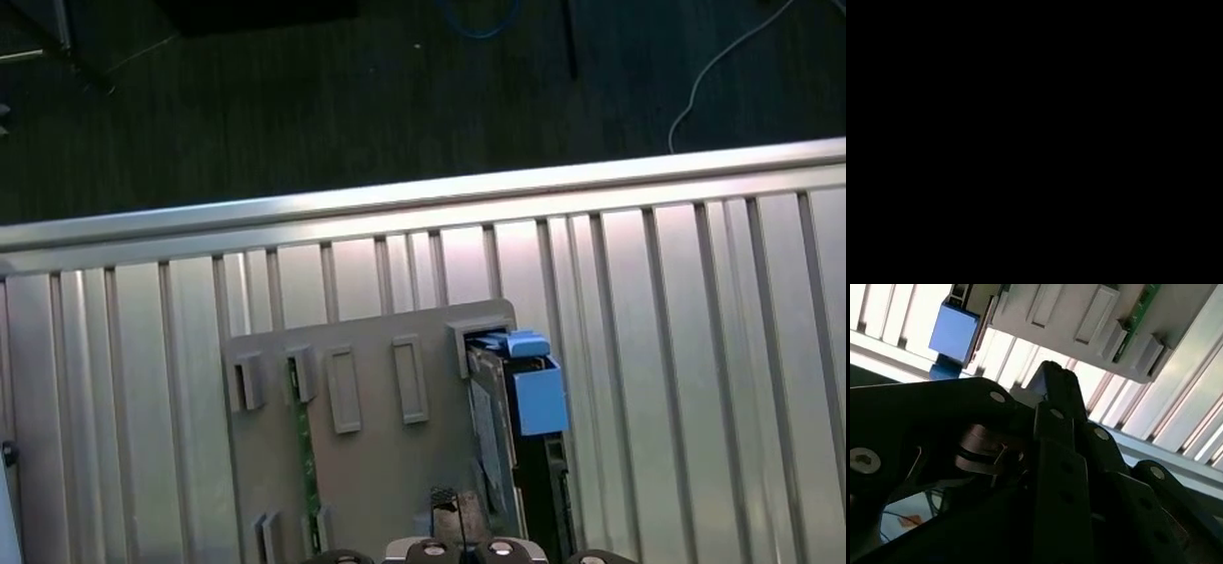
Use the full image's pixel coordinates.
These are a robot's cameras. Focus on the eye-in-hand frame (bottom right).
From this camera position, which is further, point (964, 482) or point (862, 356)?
point (862, 356)

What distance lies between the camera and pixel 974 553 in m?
0.07

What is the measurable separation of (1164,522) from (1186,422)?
0.36 metres

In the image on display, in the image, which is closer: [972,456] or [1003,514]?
[1003,514]

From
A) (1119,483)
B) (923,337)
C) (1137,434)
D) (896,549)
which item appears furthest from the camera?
(1137,434)

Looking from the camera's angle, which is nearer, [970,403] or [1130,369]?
[970,403]

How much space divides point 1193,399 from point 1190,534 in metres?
0.33

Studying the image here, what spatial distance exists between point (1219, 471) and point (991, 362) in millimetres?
290

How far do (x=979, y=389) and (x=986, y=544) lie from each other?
5.4 cm

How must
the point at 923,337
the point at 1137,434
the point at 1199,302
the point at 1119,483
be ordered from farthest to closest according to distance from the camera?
the point at 1137,434 > the point at 923,337 > the point at 1199,302 > the point at 1119,483

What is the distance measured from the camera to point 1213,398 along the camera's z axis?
1.343 ft

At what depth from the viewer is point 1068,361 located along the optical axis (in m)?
0.39

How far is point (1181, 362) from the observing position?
388 mm

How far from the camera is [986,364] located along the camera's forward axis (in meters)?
0.39

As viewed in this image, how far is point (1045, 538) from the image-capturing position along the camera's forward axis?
0.240ft

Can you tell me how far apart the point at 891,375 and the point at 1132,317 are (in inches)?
9.47

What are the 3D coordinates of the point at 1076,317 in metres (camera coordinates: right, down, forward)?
(0.035, -0.095, 0.354)

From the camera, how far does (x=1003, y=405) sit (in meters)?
0.12

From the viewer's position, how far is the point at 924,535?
72 mm

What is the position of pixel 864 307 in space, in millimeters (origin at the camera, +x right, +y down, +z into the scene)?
(-160, -109, 361)

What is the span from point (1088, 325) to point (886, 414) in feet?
0.94

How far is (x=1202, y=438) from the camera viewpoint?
438 mm

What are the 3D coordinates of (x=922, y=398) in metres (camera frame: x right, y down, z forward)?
(-0.030, -0.007, 0.103)
